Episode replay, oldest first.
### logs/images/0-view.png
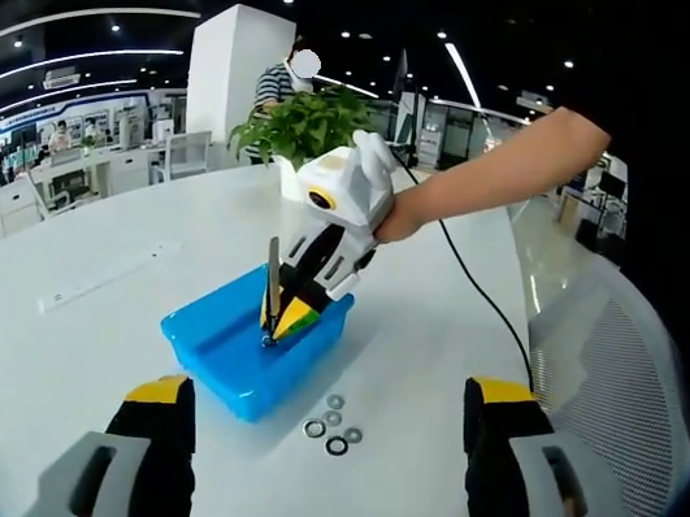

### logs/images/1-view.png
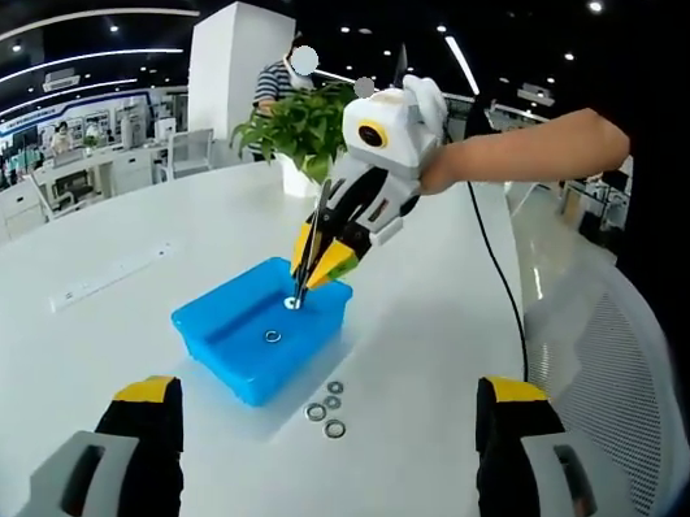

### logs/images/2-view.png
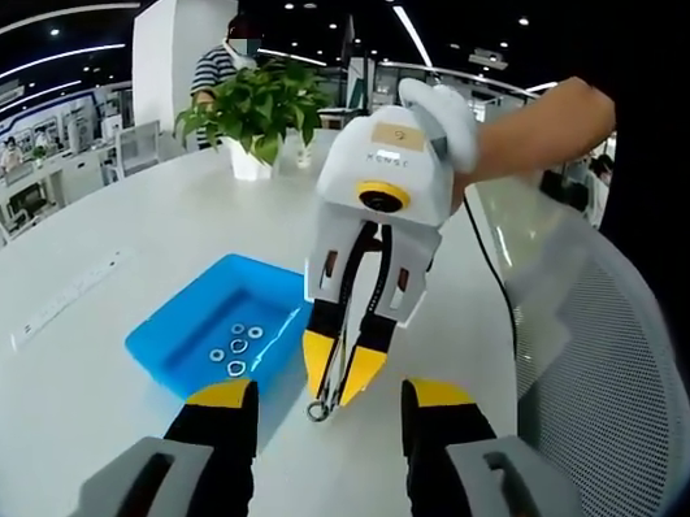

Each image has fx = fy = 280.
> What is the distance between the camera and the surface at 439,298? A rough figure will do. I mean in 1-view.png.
0.40 metres
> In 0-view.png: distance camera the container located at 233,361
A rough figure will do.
0.25 metres
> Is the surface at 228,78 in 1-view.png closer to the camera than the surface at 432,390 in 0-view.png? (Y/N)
N
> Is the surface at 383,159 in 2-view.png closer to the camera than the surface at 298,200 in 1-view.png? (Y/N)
Y
